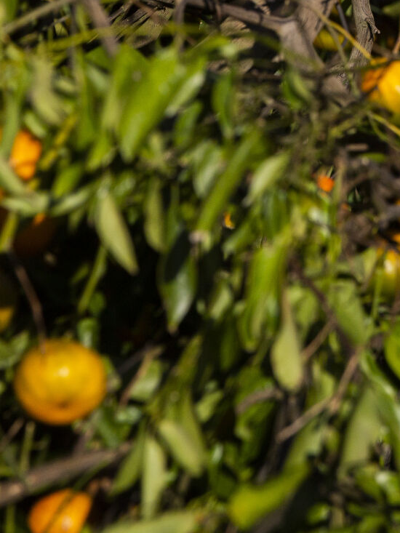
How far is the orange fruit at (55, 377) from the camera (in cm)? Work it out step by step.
Endpoints: (14, 380), (106, 380)
Real size ≈ 7.1 cm
Size in the image = 106 - 14 = 92 px
Focal length ≈ 4390 px
Distance from the camera = focal length × real size / size in the image = 4390 × 7.1 / 92 = 338.8 cm
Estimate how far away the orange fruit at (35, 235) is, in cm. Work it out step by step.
Endpoints: (44, 214), (20, 256)
Real size ≈ 3.8 cm
Size in the image = √((44 - 20)² + (256 - 214)²) = 48 px
Distance from the camera = focal length × real size / size in the image = 4390 × 3.8 / 48 = 347.5 cm
